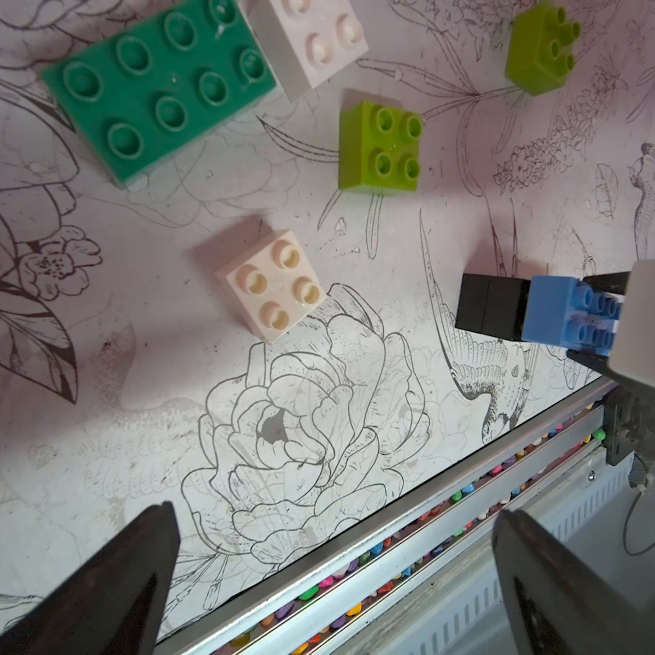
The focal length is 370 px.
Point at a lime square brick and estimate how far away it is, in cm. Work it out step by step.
Position in the image: (379, 144)
Edge pixels: (339, 144), (419, 148)
Span in pixels = sqrt((419 - 339)^2 + (148 - 144)^2) = 80 px
Physical span: about 3.6 cm
Distance = focal length * physical span / span in pixels = 370 * 3.6 / 80 = 16.6 cm
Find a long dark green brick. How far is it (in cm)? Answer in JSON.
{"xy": [160, 84], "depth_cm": 11.4}
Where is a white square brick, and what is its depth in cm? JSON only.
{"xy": [308, 40], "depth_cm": 13.4}
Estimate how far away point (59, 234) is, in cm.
12.3
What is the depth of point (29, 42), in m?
0.112
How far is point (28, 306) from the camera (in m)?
0.122
